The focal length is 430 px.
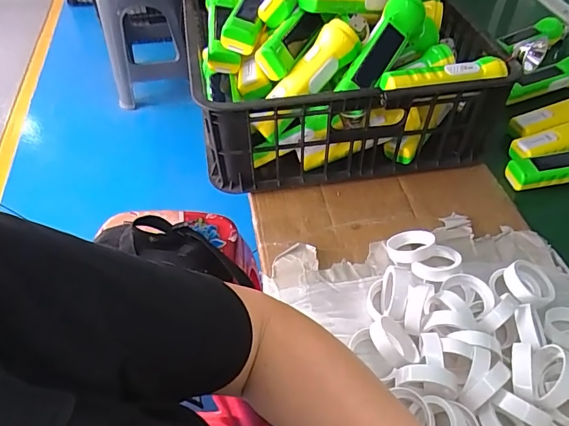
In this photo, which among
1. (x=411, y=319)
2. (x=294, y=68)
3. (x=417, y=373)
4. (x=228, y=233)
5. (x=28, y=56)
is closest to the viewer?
(x=417, y=373)

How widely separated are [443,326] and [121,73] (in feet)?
4.464

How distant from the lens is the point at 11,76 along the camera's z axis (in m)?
1.574

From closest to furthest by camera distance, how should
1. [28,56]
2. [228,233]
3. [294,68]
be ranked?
1. [294,68]
2. [228,233]
3. [28,56]

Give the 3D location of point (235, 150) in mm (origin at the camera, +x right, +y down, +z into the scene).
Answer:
(-56, -72, 509)

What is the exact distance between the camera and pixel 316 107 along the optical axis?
1.565 feet

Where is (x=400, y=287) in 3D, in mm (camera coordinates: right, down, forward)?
(115, 74, 421)

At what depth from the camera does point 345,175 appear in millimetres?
573

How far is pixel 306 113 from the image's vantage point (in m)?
0.487

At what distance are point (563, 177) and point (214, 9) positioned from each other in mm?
486

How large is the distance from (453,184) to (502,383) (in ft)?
0.933

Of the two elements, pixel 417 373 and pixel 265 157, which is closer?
pixel 417 373

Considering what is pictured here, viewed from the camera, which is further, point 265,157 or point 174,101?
point 174,101

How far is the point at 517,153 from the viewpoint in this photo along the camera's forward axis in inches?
22.13

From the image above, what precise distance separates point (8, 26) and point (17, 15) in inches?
1.94

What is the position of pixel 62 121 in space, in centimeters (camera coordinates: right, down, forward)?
(-91.3, -37.9, 187.0)

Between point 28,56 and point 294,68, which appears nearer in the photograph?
point 294,68

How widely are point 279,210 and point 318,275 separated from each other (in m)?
0.108

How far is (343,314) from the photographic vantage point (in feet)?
1.455

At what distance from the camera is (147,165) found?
1.871m

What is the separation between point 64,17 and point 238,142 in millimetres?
1473

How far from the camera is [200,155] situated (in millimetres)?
1781

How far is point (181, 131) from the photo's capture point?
1.715 metres
